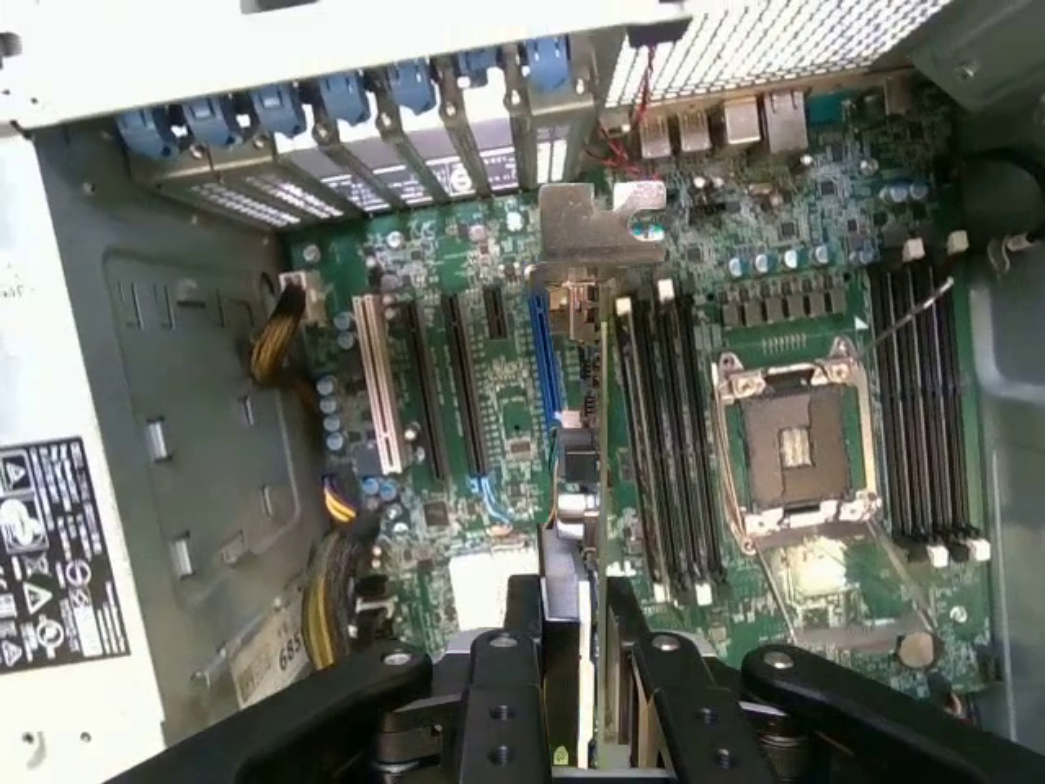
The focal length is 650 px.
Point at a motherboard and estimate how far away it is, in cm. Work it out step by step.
Pixel: (778, 387)
Edge pixels: (319, 437), (973, 386)
Span in pixels = sqrt((973 - 319)^2 + (437 - 386)^2) = 656 px
Actual span ≈ 32.3 cm
Depth = focal length * actual span / span in pixels = 650 * 32.3 / 656 = 32.0 cm
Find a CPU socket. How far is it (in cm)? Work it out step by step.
Pixel: (792, 423)
Edge pixels: (785, 366), (808, 526)
Span in pixels = sqrt((808 - 785)^2 + (526 - 366)^2) = 162 px
Actual span ≈ 8.0 cm
Depth = focal length * actual span / span in pixels = 650 * 8.0 / 162 = 32.1 cm
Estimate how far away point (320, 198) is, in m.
0.263
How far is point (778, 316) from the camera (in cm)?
30.4
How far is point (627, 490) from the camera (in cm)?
32.1
